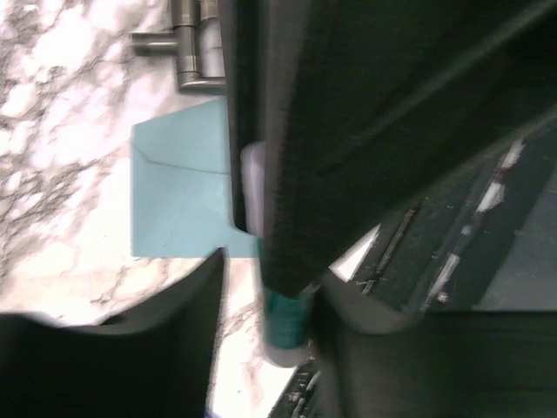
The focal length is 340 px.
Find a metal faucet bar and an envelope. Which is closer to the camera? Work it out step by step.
Metal faucet bar: at (188, 13), depth: about 30.1 cm
Envelope: at (180, 154), depth: about 33.5 cm
Depths: 30.1 < 33.5
Closer: metal faucet bar
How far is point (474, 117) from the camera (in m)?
0.069
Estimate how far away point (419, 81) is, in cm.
6.1
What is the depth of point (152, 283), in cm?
34.1
